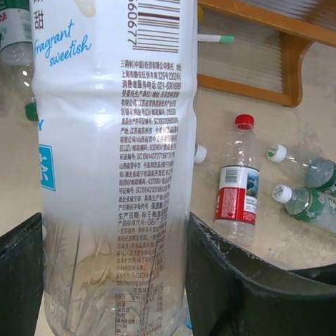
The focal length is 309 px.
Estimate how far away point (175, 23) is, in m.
0.092
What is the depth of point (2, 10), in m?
0.425
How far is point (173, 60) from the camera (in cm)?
9.4
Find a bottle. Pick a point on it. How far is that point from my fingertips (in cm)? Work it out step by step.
Where the fingertips would meet: pixel (116, 217), depth ≈ 14.8 cm
Bottle: pixel (114, 157), depth ≈ 9.6 cm
Forward = object depth - fingertip depth = 9.6 - 14.8 = -5.2 cm
Right of the fingertips ≈ 0.2 cm
Down from the fingertips ≈ -2.7 cm
Total distance = sqrt(forward^2 + right^2 + down^2) = sqrt((-5.2)^2 + 0.2^2 + (-2.7)^2) = 5.9 cm
